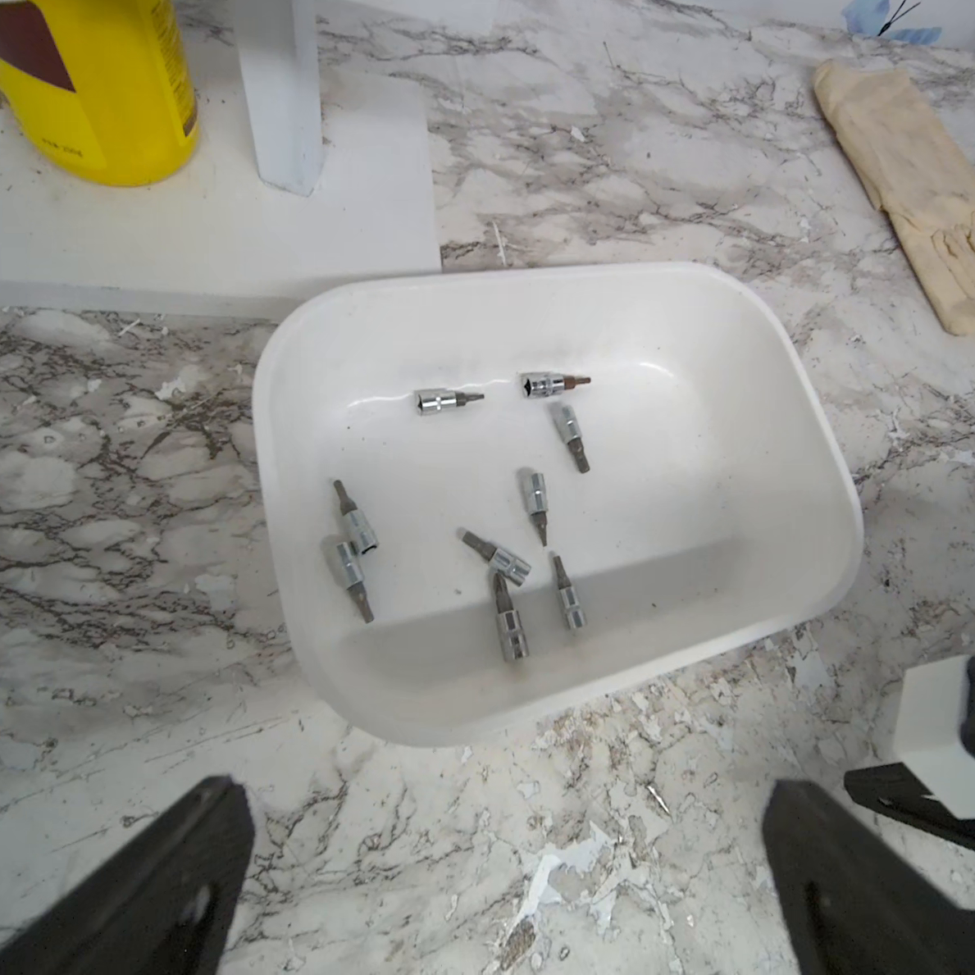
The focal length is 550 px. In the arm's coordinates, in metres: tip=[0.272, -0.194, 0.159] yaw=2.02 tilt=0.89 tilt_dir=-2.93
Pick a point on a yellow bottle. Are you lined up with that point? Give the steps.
Yellow bottle: pixel (84, 57)
Where the gripper would land if lowered vertically: (405, 765)
Error right in the image ≈ -0.140 m
Error up in the image ≈ 0.224 m
Image right, in the arm's axes = (cos(yaw), sin(yaw)) = (cos(2.02), sin(2.02)) = (-0.434, 0.901)
Image up, in the arm's axes = (-sin(yaw), cos(yaw)) = (-0.901, -0.434)
Move = error right × image right + error up × image up = -0.140 × (-0.434, 0.901) + 0.224 × (-0.901, -0.434) = (-0.141, -0.223) m
New position = tip + move = (0.272, -0.194) + (-0.141, -0.223) = (0.131, -0.417) m
Distance to move = √((-0.141)² + (-0.223)²) = 0.264 m
Lined up (within 0.02 m)? 0.264 ≥ 0.02, so no
